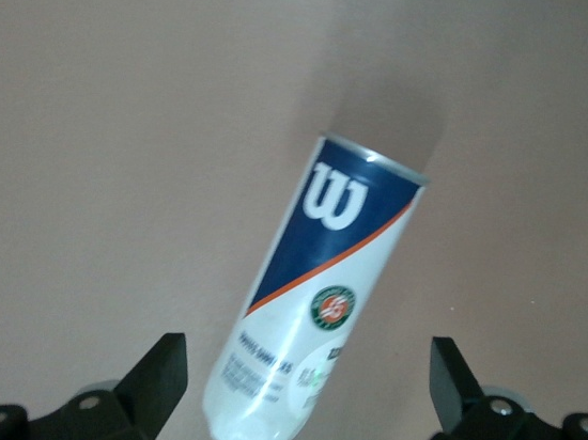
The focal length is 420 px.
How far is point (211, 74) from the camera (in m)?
0.29
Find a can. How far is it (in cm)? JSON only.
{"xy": [354, 202], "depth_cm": 23.2}
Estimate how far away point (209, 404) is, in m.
0.27
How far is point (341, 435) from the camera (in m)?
0.34
